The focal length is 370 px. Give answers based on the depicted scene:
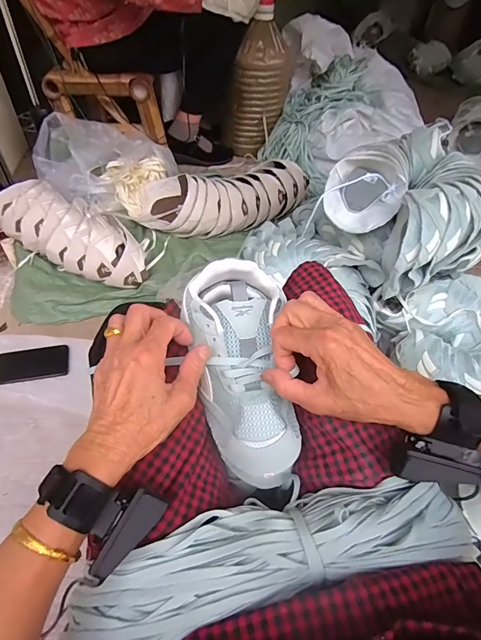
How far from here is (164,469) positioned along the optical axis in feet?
1.129

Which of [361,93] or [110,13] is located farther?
[361,93]

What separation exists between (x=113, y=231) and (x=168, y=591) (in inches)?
30.46

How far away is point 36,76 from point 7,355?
735 millimetres

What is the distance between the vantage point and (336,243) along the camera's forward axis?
90.0cm

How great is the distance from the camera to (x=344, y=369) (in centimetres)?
30.3

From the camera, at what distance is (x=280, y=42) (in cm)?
111.5

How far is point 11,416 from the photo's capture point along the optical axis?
0.763 metres

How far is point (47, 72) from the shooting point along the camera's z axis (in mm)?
985

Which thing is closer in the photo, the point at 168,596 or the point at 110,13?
the point at 168,596

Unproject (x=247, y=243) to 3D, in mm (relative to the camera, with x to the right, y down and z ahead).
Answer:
(17, -194, 947)

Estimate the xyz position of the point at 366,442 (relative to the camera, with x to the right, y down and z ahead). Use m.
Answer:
(0.123, 0.120, 0.363)

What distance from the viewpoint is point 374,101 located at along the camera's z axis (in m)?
1.218

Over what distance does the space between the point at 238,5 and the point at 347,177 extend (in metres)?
0.593

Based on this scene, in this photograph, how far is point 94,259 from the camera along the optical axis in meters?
0.847

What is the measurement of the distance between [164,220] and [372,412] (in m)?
0.851

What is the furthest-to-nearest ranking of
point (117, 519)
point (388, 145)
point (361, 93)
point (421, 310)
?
point (361, 93) > point (388, 145) > point (421, 310) > point (117, 519)

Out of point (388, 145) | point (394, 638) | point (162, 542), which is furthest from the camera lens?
point (388, 145)

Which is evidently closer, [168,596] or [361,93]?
[168,596]

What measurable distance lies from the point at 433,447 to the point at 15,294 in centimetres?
92.1

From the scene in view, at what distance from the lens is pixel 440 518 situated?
0.333 metres

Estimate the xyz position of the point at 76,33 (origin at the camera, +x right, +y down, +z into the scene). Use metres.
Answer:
(-0.384, -0.668, 0.878)

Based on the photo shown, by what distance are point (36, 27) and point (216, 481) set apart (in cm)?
114.8
